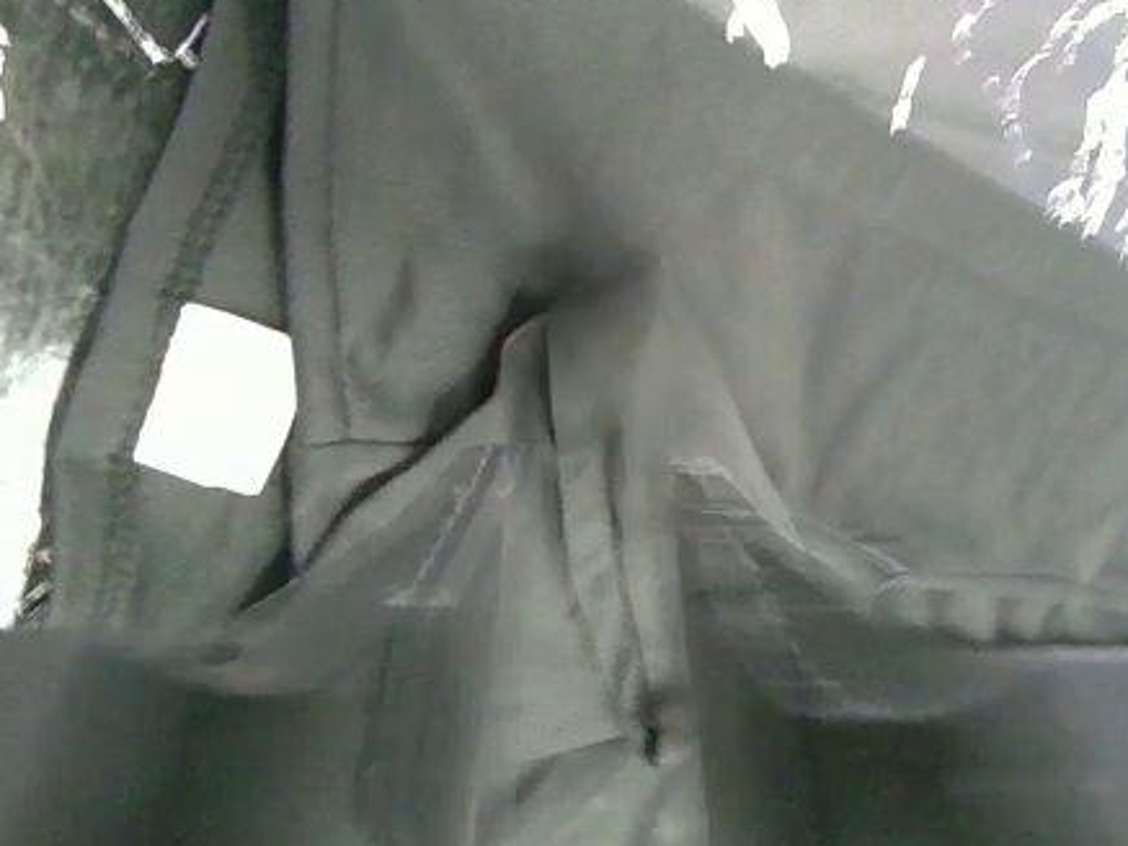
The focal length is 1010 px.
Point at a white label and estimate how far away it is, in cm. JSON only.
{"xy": [218, 424], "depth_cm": 18.2}
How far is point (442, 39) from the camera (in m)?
0.18
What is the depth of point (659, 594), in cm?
24.9
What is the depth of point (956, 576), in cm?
32.4
